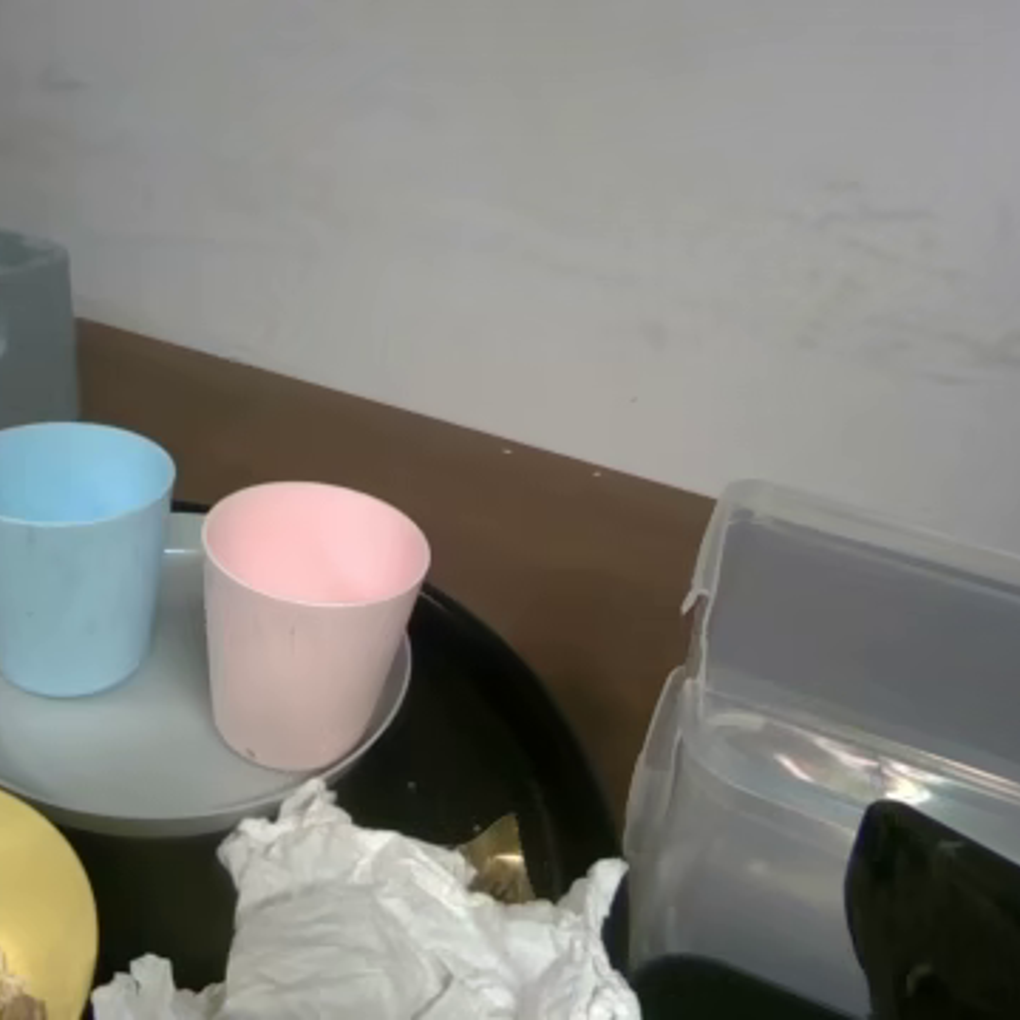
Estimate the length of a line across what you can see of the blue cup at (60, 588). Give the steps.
Real span ≈ 10.3 cm
Edge pixels: (60, 423), (60, 695)
Apparent span = 695 - 423 = 272 px
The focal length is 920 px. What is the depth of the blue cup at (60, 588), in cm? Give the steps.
Depth = focal length * real span / apparent span = 920 * 10.3 / 272 = 34.8 cm
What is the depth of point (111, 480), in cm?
35.4
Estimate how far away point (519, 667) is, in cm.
37.9
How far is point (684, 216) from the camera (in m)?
0.549
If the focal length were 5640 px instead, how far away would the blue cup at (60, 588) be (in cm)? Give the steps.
Depth = focal length * real span / apparent span = 5640 * 10.3 / 272 = 213.6 cm
